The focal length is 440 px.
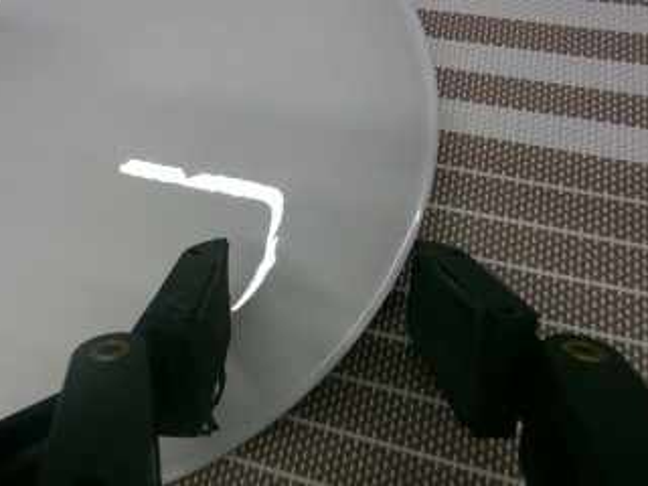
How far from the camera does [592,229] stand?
4.88 inches

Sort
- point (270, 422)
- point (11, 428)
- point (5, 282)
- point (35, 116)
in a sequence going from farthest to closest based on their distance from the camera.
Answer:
point (35, 116) > point (5, 282) > point (270, 422) > point (11, 428)

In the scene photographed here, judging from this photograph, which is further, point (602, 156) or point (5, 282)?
point (602, 156)

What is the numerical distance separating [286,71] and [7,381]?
10.4 centimetres

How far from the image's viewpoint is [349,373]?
0.371 ft

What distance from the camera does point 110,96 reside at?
127mm

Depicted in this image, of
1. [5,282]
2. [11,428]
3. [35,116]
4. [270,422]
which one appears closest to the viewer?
[11,428]

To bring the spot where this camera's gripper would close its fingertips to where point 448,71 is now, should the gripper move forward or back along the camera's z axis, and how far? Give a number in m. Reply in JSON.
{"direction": "forward", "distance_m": 0.029}

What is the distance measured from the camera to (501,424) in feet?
0.243

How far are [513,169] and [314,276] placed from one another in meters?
0.066

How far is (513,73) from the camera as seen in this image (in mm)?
141

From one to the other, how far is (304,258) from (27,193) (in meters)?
0.081

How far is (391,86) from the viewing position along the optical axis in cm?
12.2

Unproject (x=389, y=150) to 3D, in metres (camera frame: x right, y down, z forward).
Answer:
(0.017, -0.024, 0.119)

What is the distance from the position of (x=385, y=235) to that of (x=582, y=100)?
0.276 feet

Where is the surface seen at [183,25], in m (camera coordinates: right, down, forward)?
(-0.047, -0.073, 0.143)

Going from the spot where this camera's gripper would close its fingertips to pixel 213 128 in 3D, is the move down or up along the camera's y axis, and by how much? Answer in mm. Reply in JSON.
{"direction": "up", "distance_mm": 41}

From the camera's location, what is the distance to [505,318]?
2.70 inches

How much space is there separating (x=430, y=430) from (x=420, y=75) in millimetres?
85

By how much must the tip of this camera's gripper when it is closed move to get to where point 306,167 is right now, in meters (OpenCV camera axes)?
(-0.003, -0.028, 0.010)

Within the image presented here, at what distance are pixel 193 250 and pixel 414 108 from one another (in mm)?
63

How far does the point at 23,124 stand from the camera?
0.128 m

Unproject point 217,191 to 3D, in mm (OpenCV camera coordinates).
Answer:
(-29, -14, 118)

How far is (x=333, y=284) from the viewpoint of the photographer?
0.363ft

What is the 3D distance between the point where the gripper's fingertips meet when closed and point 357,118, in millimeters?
44

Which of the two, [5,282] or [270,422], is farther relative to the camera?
[5,282]

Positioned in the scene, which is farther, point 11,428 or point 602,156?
point 602,156
